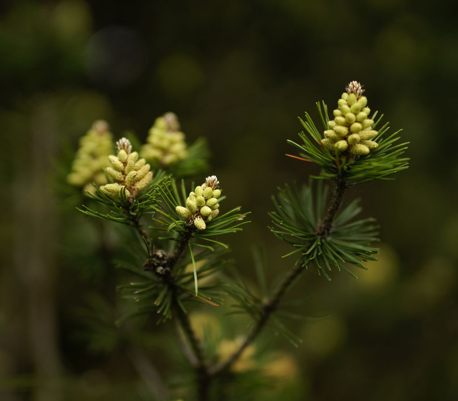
(1) How long would the dark brown stem seen at [286, 282] be if I held it up to a ruler?
Solution: My estimate is 5.0 inches.
(2) How big is the yellow-green pollen cone seen at [350, 123] along its longest side?
Solution: My estimate is 1.3 inches.
(3) From the image, estimate how long the green conifer sprig seen at [348, 161] really is.
Solution: It measures roughly 2.3 inches.
